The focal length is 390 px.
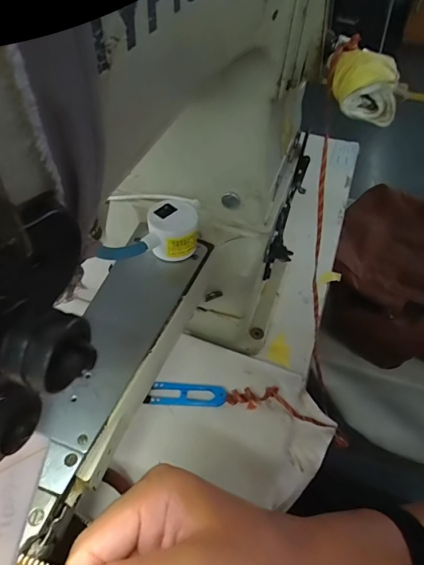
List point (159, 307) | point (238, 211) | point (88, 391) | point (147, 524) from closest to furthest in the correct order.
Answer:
point (147, 524)
point (88, 391)
point (159, 307)
point (238, 211)

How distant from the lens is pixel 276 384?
14.84 inches

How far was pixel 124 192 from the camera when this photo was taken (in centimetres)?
34.0

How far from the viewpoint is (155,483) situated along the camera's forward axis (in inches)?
8.08

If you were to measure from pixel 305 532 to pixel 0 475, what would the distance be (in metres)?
0.174

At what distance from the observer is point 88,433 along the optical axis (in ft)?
0.706

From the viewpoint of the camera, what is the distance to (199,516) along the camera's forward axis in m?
0.191

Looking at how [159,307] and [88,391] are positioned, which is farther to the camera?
[159,307]

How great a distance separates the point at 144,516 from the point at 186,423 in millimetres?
166

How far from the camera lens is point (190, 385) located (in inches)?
14.73

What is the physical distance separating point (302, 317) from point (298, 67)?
28.1 centimetres

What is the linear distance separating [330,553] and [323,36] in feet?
0.996

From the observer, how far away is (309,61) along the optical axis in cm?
25.9

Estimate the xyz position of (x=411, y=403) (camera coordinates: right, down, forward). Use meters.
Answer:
(0.350, 0.212, 0.688)

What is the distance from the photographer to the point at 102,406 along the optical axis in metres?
0.225

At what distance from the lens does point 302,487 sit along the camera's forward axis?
35.3 cm

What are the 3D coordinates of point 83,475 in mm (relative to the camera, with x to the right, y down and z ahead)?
(-69, 103, 209)

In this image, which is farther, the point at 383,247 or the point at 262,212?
the point at 383,247

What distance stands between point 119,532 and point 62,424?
0.063m

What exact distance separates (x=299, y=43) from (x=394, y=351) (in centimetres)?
52.6

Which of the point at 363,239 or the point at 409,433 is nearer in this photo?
the point at 363,239

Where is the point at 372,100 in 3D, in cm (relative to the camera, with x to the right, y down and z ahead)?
(9.4, -10.7, 22.9)

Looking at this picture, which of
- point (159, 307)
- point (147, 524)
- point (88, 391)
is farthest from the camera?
point (159, 307)
